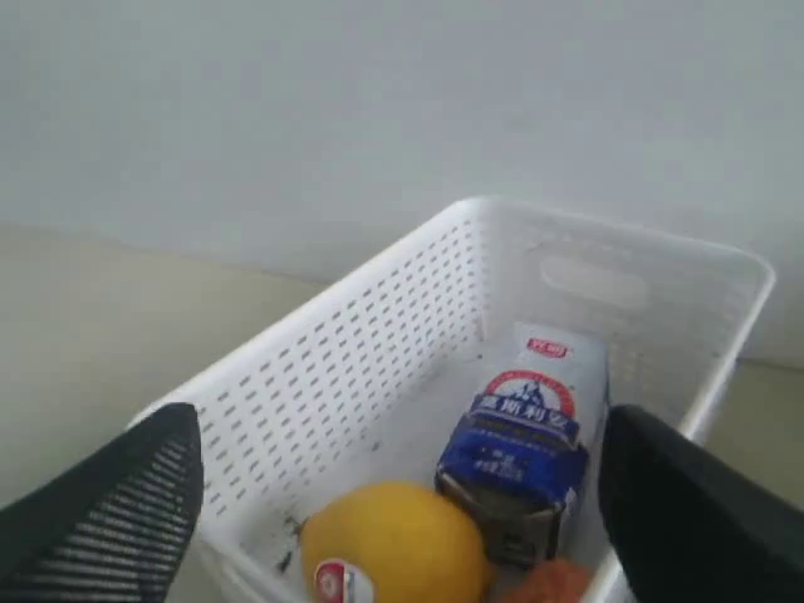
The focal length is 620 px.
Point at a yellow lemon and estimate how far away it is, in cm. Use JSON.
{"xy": [396, 542], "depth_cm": 19.8}
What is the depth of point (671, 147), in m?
0.286
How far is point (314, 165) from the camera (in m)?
0.380
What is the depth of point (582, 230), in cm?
29.0
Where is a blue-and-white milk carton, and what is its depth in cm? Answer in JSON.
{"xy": [521, 440], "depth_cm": 22.8}
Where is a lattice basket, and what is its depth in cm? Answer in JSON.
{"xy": [366, 364], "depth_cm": 28.4}
